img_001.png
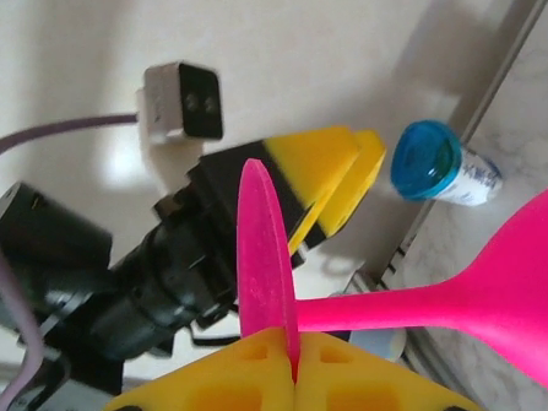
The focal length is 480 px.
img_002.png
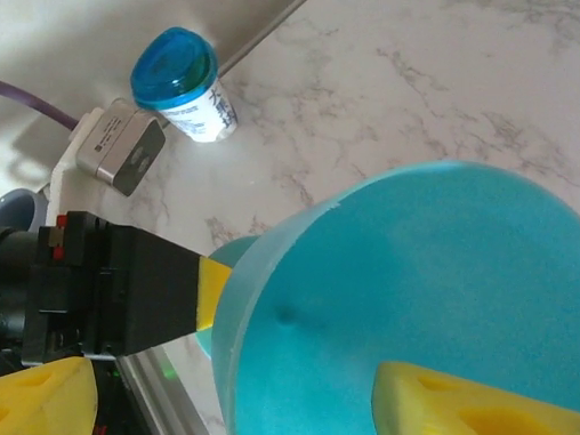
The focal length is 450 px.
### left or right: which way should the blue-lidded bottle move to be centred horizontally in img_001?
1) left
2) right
1

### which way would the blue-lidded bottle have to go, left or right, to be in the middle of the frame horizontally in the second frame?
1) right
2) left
1

